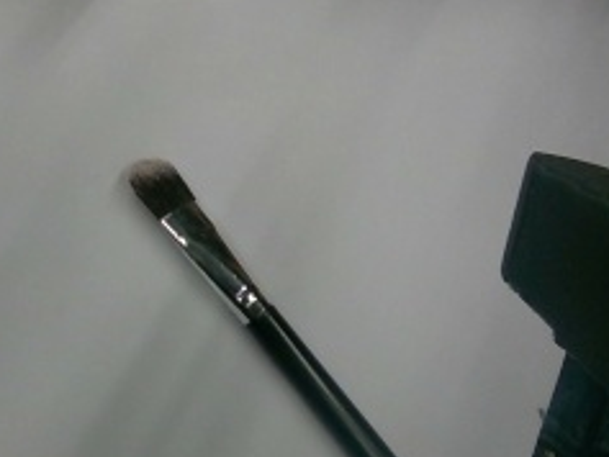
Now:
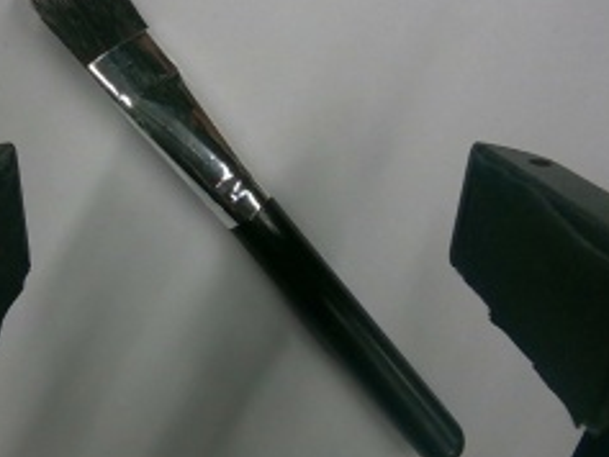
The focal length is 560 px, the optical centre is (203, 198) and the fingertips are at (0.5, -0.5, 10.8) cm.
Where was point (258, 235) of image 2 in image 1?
[264, 329]
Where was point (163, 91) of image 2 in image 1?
[204, 236]
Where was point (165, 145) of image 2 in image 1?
[205, 268]
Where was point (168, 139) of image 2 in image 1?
[207, 265]
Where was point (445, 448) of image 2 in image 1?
out of view
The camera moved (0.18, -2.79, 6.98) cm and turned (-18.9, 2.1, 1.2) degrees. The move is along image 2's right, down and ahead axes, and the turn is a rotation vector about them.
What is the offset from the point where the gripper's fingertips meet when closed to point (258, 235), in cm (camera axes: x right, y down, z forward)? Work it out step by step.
Match in image 1: (264, 329)
Lens distortion: small
With the camera's turn undone = (264, 329) rotated by (18.9, -2.1, -1.2) degrees = (243, 141)
Shift in y = 141 - 235 = -94 px
Pixels from centre = 141 - 198 = -57 px
Depth = (focal length * move down - pixels from centre * move ahead) / shift = (560 * (-2.79) - (-57) * 6.98) / (-94) = (-1562.4 - (-397.86)) / (-94) = -1164.54 / (-94) = 12.4 cm
Right of the camera = (x - centre x) * depth / focal length = (258 - 203) * 12.4 / 560 = 1.2 cm
Down from the camera = (y - centre y) * depth / focal length = (235 - 198) * 12.4 / 560 = 0.8 cm
From the fingertips = (right, down, depth) - fingertips = (1.2, 0.8, 12.4) - (0.5, -0.5, 10.8) = (0.7, 1.3, 1.6) cm
Would the fingertips close on that exact spot? maybe
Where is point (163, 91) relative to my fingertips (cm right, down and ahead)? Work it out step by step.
Match in image 1: (204, 236)
Lens distortion: small
With the camera's turn undone = (204, 236) rotated by (18.9, -2.1, -1.2) degrees = (182, 48)
Shift in y = 48 - 91 = -43 px
Pixels from centre = 48 - 198 = -150 px
Depth = (focal length * move down - pixels from centre * move ahead) / shift = (560 * (-2.79) - (-150) * 6.98) / (-43) = (-1562.4 - (-1047)) / (-43) = -515.4 / (-43) = 12.0 cm
Right of the camera = (x - centre x) * depth / focal length = (163 - 203) * 12.0 / 560 = -0.9 cm
Down from the camera = (y - centre y) * depth / focal length = (91 - 198) * 12.0 / 560 = -2.3 cm
From the fingertips = (right, down, depth) - fingertips = (-0.9, -2.3, 12.0) - (0.5, -0.5, 10.8) = (-1.4, -1.8, 1.2) cm
Would the fingertips close on that exact spot? no
